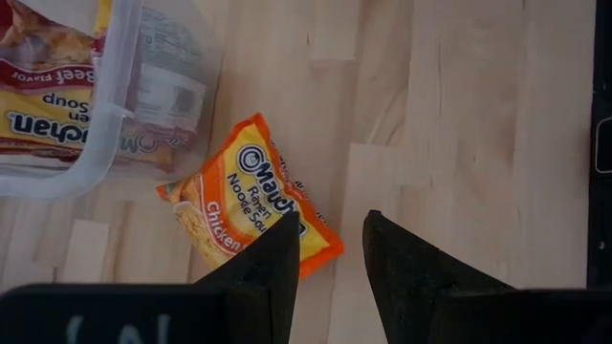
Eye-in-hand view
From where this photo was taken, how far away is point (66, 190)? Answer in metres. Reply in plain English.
Point (66, 190) is at a depth of 0.157 metres.
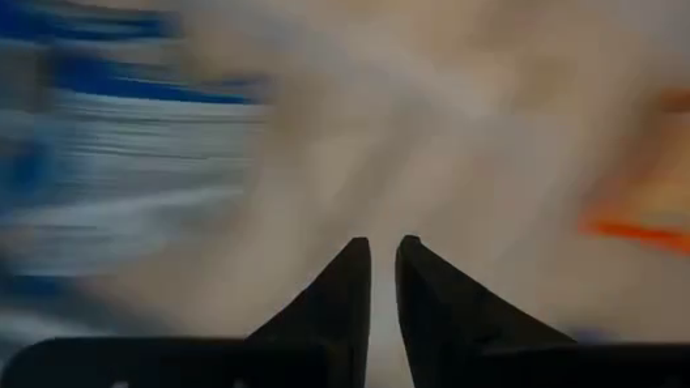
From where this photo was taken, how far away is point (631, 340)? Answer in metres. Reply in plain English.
Point (631, 340) is at a depth of 0.405 metres.
